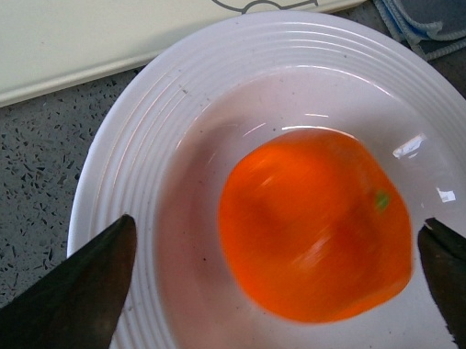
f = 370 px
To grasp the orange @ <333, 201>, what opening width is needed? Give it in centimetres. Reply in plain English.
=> Around 6.8 cm across.
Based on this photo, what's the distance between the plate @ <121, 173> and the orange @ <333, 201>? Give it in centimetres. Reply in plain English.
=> 7.7 cm
